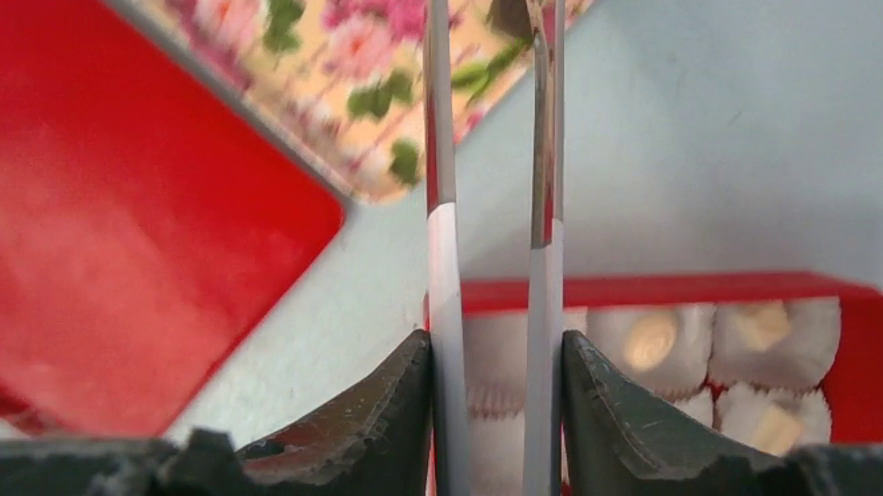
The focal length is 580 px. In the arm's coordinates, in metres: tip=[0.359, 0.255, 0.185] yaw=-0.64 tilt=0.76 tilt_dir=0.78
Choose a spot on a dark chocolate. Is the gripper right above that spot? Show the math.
Dark chocolate: pixel (508, 11)
Spot straight below the gripper: (456, 261)
Error right in the picture ~ 0.030 m
Error up in the picture ~ 0.132 m
Picture right, in the arm's axes = (cos(yaw), sin(yaw)) = (cos(-0.64), sin(-0.64)) = (0.802, -0.597)
Picture up, in the arm's axes = (-sin(yaw), cos(yaw)) = (0.597, 0.802)
Move = error right * picture right + error up * picture up = 0.030 * (0.802, -0.597) + 0.132 * (0.597, 0.802) = (0.103, 0.088) m
Target = tip + move = (0.359, 0.255) + (0.103, 0.088) = (0.462, 0.343) m
Distance to move = sqrt(0.103**2 + 0.088**2) = 0.135 m
Lined up (within 0.02 m)? 0.135 >= 0.02, so no
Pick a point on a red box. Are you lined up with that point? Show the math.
Red box: pixel (675, 292)
Spot straight below the gripper: (456, 261)
Error right in the picture ~ 0.108 m
Error up in the picture ~ -0.012 m
Picture right, in the arm's axes = (cos(yaw), sin(yaw)) = (cos(-0.64), sin(-0.64)) = (0.802, -0.597)
Picture up, in the arm's axes = (-sin(yaw), cos(yaw)) = (0.597, 0.802)
Move = error right * picture right + error up * picture up = 0.108 * (0.802, -0.597) + (-0.012) * (0.597, 0.802) = (0.079, -0.074) m
Target = tip + move = (0.359, 0.255) + (0.079, -0.074) = (0.438, 0.181) m
Distance to move = sqrt(0.079**2 + (-0.074)**2) = 0.108 m
Lined up (within 0.02 m)? 0.108 >= 0.02, so no
